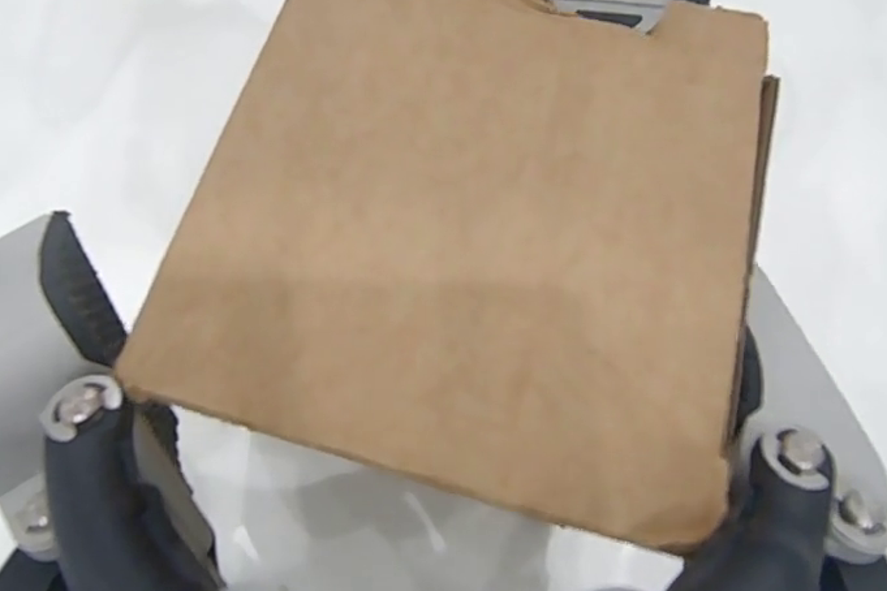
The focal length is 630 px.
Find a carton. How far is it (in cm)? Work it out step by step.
Pixel: (479, 267)
Opposite edges: (212, 156), (744, 292)
Size in the image = √((744 - 212)² + (292 - 156)²) = 549 px
True size ≈ 8.2 cm
Depth = focal length · true size / size in the image = 630 · 8.2 / 549 = 9.4 cm
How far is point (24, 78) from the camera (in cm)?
18.4
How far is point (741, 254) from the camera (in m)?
0.094
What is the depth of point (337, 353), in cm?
8.3
